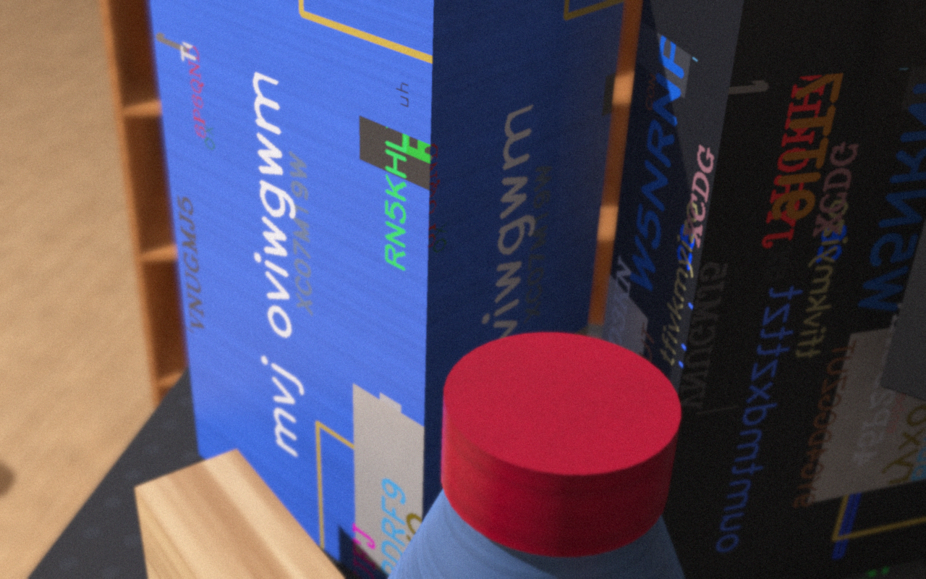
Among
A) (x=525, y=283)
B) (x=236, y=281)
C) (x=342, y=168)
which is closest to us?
(x=342, y=168)

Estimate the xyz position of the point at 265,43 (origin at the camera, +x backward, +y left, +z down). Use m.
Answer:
(-0.237, 0.042, -0.052)

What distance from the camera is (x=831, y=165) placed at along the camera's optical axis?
0.729 feet

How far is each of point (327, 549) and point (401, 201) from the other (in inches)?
4.61

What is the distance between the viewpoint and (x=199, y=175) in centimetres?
27.4

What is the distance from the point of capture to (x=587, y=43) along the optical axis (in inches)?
9.38

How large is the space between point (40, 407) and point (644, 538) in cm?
183.0

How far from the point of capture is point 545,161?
0.243m

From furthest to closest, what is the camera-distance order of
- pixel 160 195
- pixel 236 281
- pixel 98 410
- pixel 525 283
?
pixel 98 410, pixel 160 195, pixel 236 281, pixel 525 283

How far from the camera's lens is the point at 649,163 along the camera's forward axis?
24.0cm

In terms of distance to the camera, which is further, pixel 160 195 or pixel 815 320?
pixel 160 195

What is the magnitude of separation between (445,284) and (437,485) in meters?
0.054

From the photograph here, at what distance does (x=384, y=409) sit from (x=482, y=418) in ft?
0.398

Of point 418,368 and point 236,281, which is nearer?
point 418,368

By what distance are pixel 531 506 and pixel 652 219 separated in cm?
12.3

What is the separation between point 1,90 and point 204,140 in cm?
302.0

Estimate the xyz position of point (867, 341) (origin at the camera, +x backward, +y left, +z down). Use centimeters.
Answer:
(-25.1, -9.2, 1.2)

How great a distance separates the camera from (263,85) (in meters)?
0.242

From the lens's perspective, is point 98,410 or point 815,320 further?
point 98,410

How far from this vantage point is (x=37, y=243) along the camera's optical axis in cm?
228.8

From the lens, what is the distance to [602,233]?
1.303 meters

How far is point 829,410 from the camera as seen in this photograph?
25.9 cm

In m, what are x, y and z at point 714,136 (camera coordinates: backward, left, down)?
(-0.213, -0.048, -0.029)
